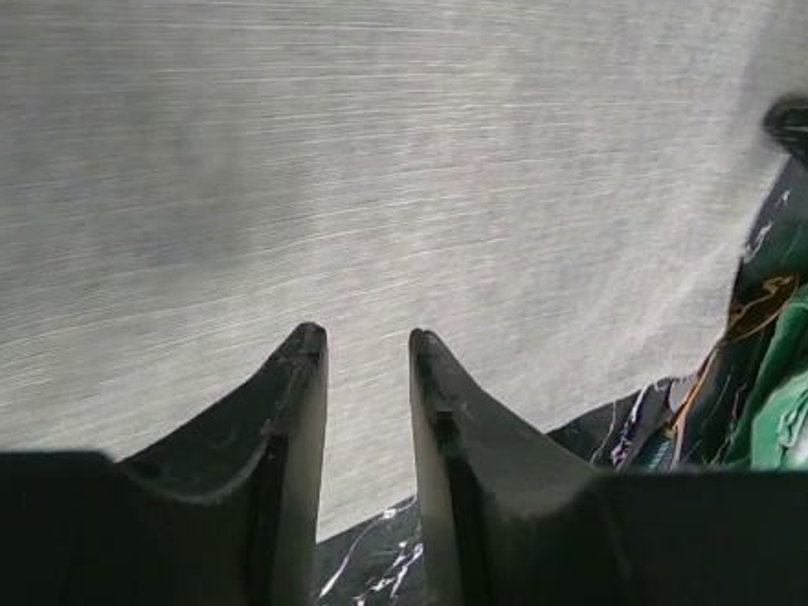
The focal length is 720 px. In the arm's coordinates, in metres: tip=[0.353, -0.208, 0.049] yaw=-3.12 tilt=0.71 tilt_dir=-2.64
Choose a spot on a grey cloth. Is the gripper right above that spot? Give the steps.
Grey cloth: pixel (168, 81)
Going straight down, the gripper lands at: (282, 263)
Error right in the picture: about -0.022 m
Error up in the picture: about 0.049 m
Picture right, in the arm's axes = (cos(yaw), sin(yaw)) = (cos(-3.12), sin(-3.12)) = (-1.000, -0.022)
Picture up, in the arm's axes = (-sin(yaw), cos(yaw)) = (0.022, -1.000)
Move = error right * picture right + error up * picture up = -0.022 * (-1.000, -0.022) + 0.049 * (0.022, -1.000) = (0.023, -0.049) m
Goal = tip + move = (0.353, -0.208) + (0.023, -0.049) = (0.376, -0.257) m
Length of the move = sqrt(0.023^2 + (-0.049)^2) = 0.054 m
Lined up (within 0.02 m)? 0.054 >= 0.02, so no
